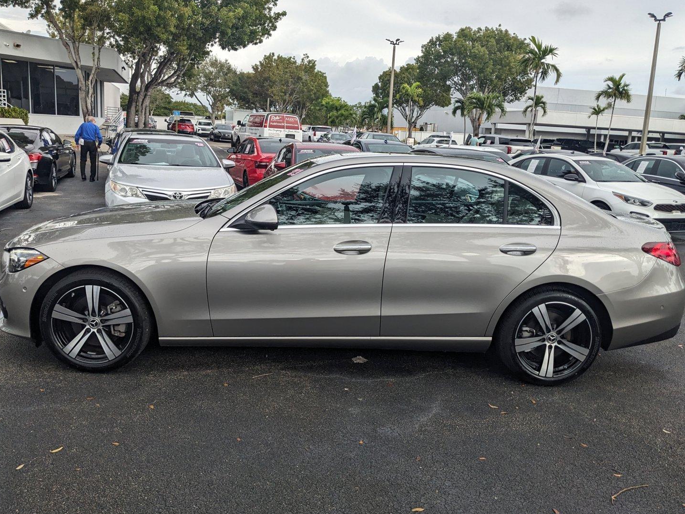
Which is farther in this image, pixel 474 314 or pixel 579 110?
pixel 579 110

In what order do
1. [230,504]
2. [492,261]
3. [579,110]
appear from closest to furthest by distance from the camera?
1. [230,504]
2. [492,261]
3. [579,110]

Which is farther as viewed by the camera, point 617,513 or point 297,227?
point 297,227

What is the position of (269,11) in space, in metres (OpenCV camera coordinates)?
(-4.42, -14.77, 36.99)

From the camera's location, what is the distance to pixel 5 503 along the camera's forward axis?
2878mm

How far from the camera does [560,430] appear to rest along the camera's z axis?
3851 millimetres

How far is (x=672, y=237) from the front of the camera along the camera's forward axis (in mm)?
12176

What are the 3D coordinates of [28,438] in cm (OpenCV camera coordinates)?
(-177, 102, 346)

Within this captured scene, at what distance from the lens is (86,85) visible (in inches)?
1379

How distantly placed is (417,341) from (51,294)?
255 centimetres

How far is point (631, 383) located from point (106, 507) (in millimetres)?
3742

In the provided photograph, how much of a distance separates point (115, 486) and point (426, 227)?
253 cm

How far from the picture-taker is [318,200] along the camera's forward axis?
4.38 m

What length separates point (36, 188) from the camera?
15145 millimetres

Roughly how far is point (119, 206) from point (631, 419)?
13.9 ft

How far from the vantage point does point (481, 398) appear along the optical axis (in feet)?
14.0

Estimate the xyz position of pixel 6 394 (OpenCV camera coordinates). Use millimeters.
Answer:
(-2192, 895, 4010)

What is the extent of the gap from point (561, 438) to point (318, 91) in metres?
78.3

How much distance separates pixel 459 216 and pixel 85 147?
1507 cm

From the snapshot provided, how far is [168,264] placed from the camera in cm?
418

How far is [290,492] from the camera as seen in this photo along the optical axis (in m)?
3.08

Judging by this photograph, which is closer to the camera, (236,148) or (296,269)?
(296,269)

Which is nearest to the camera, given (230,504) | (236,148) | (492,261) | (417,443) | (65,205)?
(230,504)
